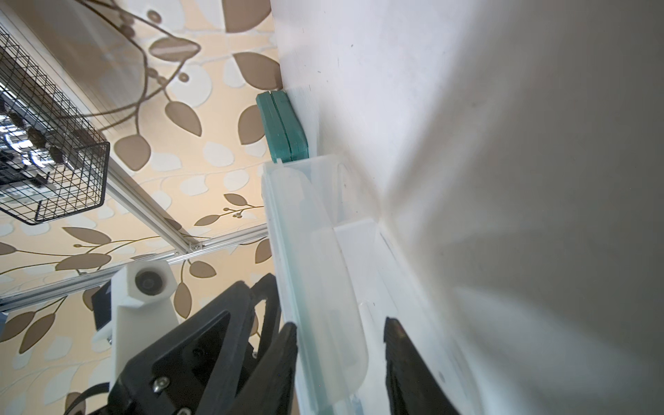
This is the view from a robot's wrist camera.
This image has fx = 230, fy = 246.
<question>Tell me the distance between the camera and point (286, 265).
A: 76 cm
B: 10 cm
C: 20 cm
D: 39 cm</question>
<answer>B</answer>
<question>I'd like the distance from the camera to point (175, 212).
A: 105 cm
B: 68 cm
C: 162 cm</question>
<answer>B</answer>
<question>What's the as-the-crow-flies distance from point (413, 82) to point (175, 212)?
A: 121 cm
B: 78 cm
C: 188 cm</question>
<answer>B</answer>
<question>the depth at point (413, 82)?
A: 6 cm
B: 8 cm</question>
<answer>B</answer>
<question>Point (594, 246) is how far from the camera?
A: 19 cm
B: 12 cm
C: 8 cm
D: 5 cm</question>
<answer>D</answer>
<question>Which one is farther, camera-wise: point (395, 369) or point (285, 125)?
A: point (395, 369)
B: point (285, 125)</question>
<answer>B</answer>
